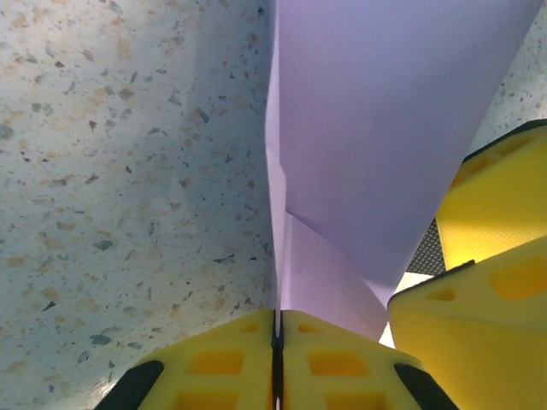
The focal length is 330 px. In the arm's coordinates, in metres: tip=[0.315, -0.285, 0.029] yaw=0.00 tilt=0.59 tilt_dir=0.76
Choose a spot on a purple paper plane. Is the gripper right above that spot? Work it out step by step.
Purple paper plane: at (376, 128)
Spot straight below the gripper: (254, 305)
Error right in the image ≈ 0.048 m
Error up in the image ≈ 0.060 m
Image right, in the arm's axes = (cos(yaw), sin(yaw)) = (cos(0.00), sin(0.00)) = (1.000, 0.000)
Image up, in the arm's axes = (-sin(yaw), cos(yaw)) = (0.000, 1.000)
Move = error right × image right + error up × image up = 0.048 × (1.000, 0.000) + 0.060 × (0.000, 1.000) = (0.048, 0.060) m
New position = tip + move = (0.315, -0.285) + (0.048, 0.060) = (0.363, -0.225) m
Length of the move = √(0.048² + 0.060²) = 0.077 m
Lined up (within 0.02 m)? 0.077 ≥ 0.02, so no
